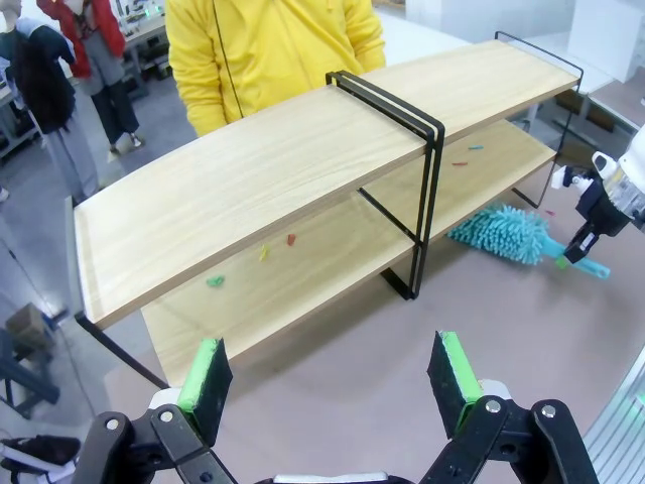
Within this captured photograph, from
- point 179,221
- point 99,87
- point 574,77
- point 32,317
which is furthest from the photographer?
point 99,87

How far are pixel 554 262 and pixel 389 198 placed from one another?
1.304 ft

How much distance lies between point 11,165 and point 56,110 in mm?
2306

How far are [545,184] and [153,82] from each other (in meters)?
4.163

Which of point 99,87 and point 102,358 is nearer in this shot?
point 102,358

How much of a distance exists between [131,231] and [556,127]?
8.813ft

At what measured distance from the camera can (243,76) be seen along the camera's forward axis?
65.6 cm

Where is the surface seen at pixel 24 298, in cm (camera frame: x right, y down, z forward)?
(-195.3, 33.8, 181.5)

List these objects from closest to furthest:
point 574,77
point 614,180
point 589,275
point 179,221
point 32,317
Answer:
point 179,221
point 614,180
point 574,77
point 589,275
point 32,317

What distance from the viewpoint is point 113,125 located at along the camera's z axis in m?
2.518

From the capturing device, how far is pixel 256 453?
1.668 ft

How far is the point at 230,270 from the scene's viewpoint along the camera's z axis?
1.768ft

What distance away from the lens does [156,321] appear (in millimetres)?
495

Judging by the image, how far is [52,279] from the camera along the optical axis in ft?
6.181

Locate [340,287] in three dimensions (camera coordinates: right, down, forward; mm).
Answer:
(24, 55, 499)

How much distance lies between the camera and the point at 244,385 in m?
0.583

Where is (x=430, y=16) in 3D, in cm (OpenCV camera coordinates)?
(58.9, -125.4, 165.4)

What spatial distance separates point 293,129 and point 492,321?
0.473 m

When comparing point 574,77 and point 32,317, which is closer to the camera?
point 574,77

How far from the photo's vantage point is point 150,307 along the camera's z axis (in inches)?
20.18

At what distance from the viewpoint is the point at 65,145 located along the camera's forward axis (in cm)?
199.3

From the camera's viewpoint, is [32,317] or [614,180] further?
[32,317]

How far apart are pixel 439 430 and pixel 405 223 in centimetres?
33.0
